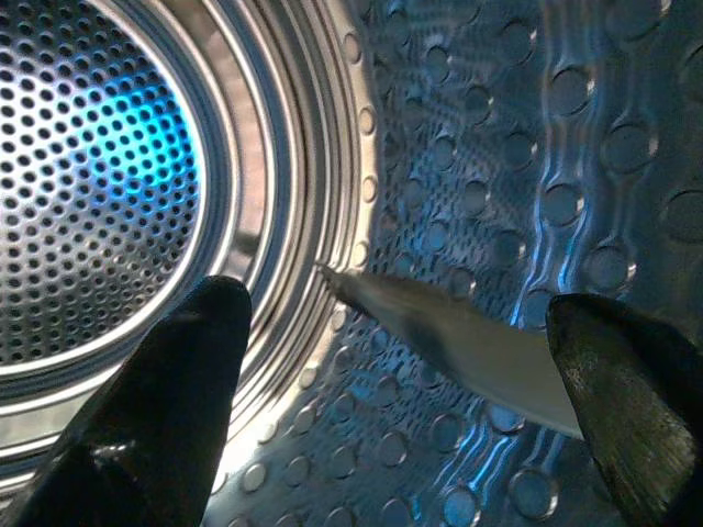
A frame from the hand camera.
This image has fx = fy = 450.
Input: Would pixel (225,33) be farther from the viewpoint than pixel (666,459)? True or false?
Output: True.
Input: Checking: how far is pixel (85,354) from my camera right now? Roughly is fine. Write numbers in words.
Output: Four hundred twelve millimetres.
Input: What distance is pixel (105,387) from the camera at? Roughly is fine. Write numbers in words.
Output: Sixty-three millimetres.
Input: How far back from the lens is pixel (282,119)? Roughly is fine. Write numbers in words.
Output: Four hundred seventeen millimetres.
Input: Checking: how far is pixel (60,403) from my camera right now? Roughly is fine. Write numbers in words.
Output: Three hundred eighty-five millimetres.
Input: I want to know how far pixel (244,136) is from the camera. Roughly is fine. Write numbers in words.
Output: Four hundred twenty-six millimetres.
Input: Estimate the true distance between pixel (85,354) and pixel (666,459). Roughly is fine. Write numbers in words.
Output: Four hundred fifty-seven millimetres.
